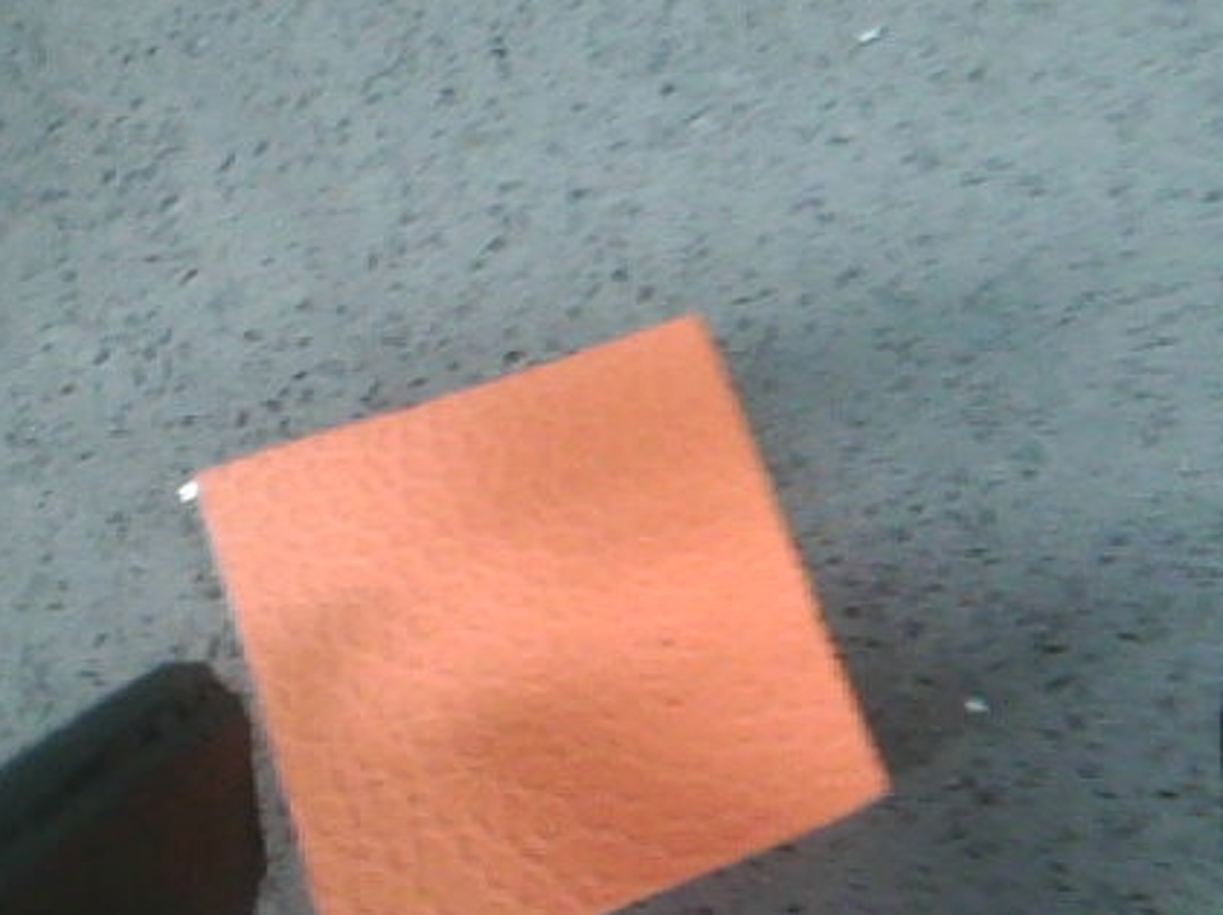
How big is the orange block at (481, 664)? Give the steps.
Actual size ≈ 5.8 cm
Edges: (274, 746), (790, 544)
Apparent size = √((790 − 274)² + (746 − 544)²) = 554 px
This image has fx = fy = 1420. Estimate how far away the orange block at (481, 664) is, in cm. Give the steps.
Depth = focal length × actual size ÷ apparent size = 1420 × 5.8 ÷ 554 = 14.9 cm
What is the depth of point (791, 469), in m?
0.23
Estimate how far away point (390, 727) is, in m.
0.15
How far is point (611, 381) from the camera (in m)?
0.16
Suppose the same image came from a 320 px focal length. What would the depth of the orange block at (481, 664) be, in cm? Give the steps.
Depth = focal length × actual size ÷ apparent size = 320 × 5.8 ÷ 554 = 3.4 cm
